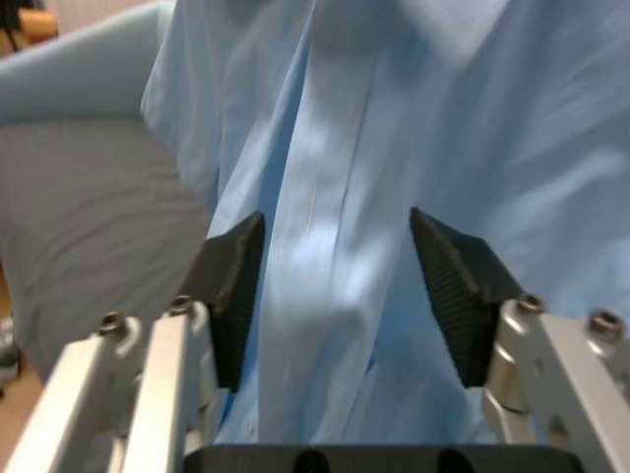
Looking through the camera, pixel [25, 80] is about 43.8 inches away.
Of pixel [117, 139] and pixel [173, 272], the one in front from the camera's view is pixel [173, 272].
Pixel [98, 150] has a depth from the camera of 44.3 inches.
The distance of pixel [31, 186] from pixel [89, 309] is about 18.0 inches.
